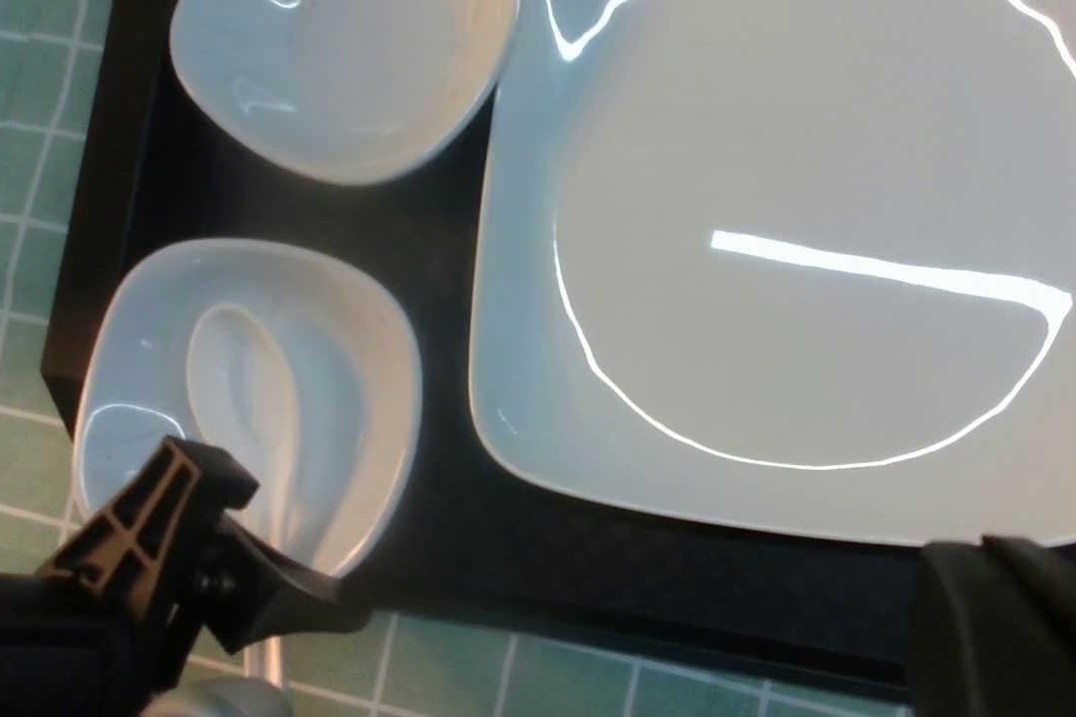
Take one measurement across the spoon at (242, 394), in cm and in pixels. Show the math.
Actual span ≈ 7.8 cm
Edge pixels: (208, 311), (287, 500)
Apparent span = √((287 - 208)² + (500 - 311)²) = 205 px
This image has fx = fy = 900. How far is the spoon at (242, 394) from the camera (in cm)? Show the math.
Distance = focal length × actual span / apparent span = 900 × 7.8 / 205 = 34.2 cm
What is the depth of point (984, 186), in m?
0.334
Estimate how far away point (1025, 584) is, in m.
0.097
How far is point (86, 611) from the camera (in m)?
0.219
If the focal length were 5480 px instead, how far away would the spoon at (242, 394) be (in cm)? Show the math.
Distance = focal length × actual span / apparent span = 5480 × 7.8 / 205 = 208.5 cm
